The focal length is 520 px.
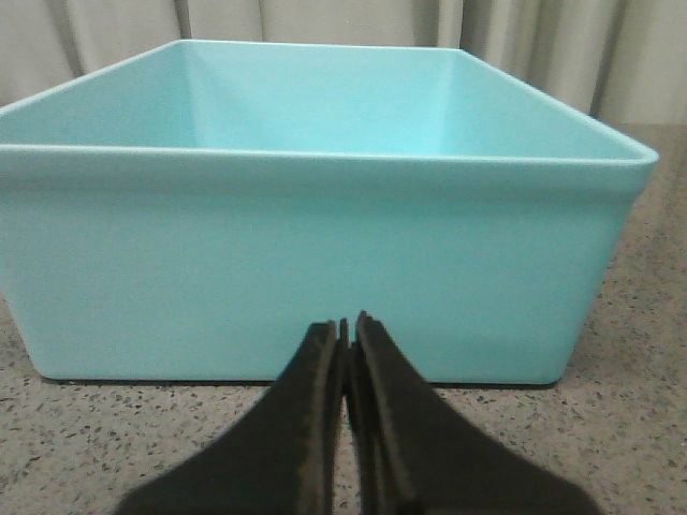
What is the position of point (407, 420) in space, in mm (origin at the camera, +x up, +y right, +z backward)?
(-27, 9, -76)

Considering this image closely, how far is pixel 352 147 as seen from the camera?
1.580 ft

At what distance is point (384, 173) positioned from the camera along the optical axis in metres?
0.17

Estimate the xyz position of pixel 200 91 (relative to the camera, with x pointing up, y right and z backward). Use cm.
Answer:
(12.2, -12.4, -45.5)

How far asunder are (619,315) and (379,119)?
0.883ft

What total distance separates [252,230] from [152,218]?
3.3 centimetres

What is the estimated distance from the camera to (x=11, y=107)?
20.4cm

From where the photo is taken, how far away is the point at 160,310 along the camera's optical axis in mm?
195

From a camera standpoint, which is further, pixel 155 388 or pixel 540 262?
pixel 155 388

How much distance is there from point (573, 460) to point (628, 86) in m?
0.61

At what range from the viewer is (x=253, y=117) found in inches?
18.41

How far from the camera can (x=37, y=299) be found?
0.19 m

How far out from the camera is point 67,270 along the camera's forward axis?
0.608 feet

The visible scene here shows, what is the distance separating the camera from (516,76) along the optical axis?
0.68 m

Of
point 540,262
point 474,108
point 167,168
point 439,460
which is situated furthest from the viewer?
point 474,108

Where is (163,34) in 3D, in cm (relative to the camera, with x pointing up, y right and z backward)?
(22.9, -20.8, -60.9)

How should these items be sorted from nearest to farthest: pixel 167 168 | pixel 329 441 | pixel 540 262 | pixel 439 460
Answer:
1. pixel 439 460
2. pixel 329 441
3. pixel 167 168
4. pixel 540 262

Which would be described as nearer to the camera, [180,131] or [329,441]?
[329,441]

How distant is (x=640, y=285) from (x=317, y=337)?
0.843 feet

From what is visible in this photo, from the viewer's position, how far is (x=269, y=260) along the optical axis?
0.606 feet

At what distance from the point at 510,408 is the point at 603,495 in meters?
0.04

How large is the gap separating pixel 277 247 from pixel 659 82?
0.65m

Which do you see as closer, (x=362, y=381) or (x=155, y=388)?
(x=362, y=381)
